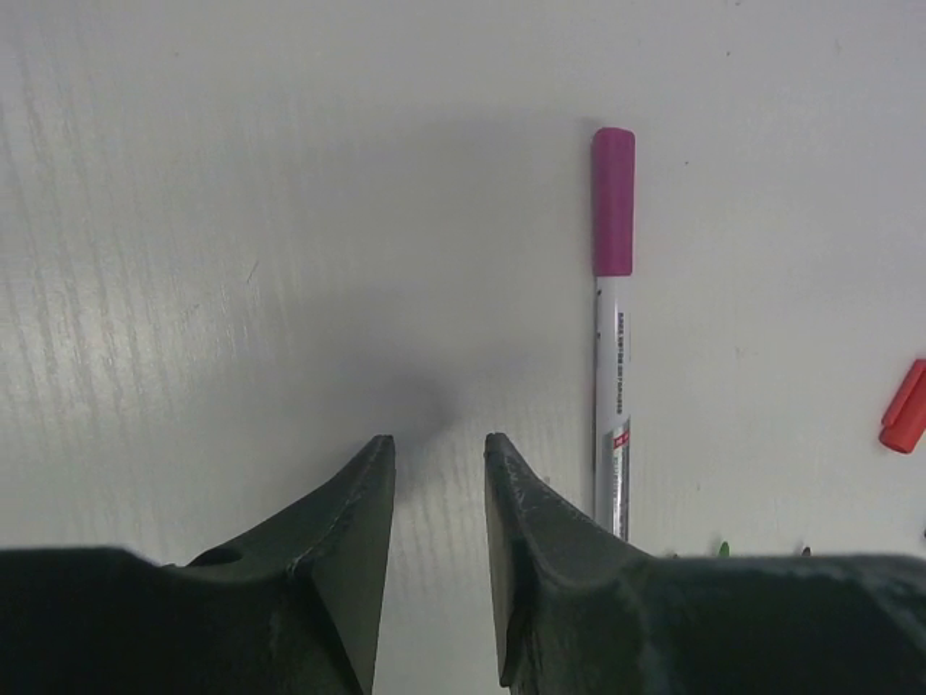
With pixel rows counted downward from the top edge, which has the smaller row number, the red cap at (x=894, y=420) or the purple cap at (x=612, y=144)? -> the purple cap
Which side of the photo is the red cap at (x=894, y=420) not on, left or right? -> left
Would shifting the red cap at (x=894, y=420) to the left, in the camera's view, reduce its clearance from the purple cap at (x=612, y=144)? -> yes
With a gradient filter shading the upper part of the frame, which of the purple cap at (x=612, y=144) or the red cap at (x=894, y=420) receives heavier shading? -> the purple cap
